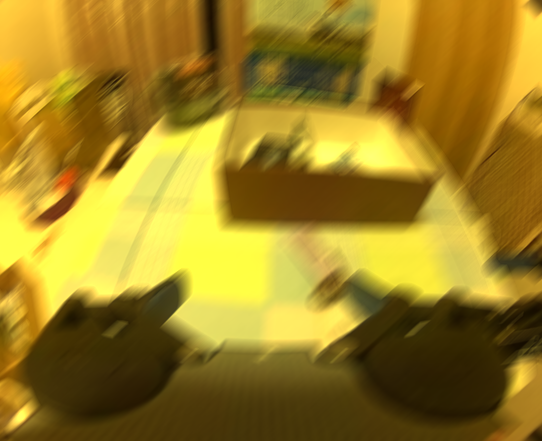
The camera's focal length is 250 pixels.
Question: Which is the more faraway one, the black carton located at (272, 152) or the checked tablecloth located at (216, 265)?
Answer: black carton

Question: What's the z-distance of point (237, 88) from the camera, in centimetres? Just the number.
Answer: 140

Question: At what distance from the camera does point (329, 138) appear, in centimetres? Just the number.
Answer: 54

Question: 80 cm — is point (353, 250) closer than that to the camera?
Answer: yes

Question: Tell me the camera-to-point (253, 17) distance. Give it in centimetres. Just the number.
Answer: 44

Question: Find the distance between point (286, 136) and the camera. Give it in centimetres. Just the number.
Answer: 54

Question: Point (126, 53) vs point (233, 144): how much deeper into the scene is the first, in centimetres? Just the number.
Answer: 66

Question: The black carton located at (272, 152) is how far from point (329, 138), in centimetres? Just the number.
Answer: 16

